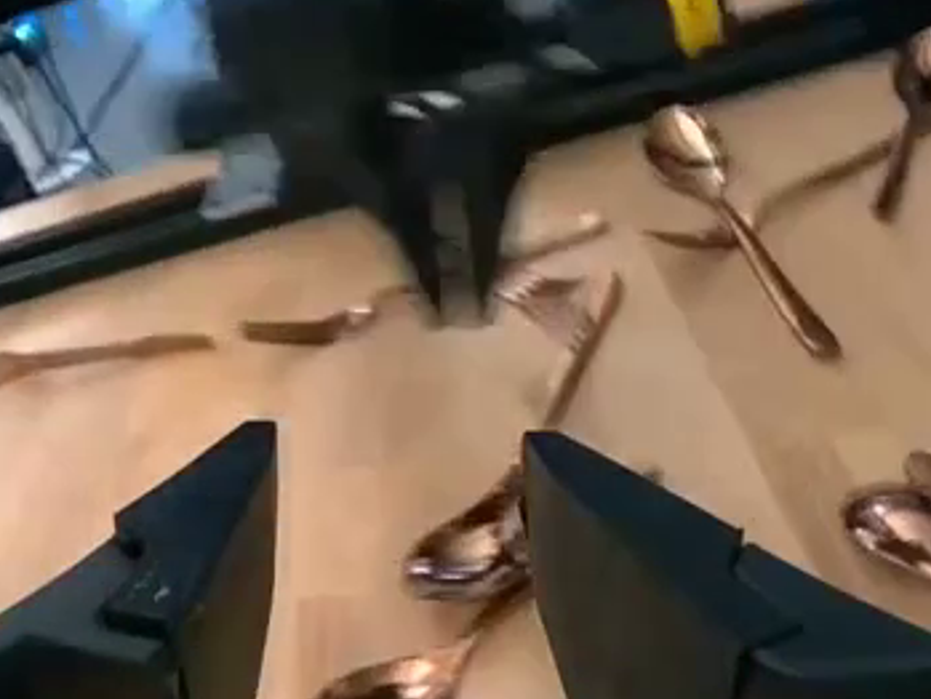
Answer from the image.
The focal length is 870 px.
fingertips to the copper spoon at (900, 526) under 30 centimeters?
yes
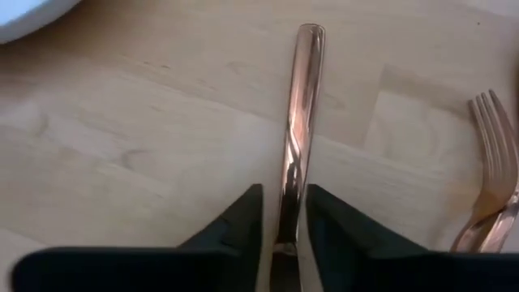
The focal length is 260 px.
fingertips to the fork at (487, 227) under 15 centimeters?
yes
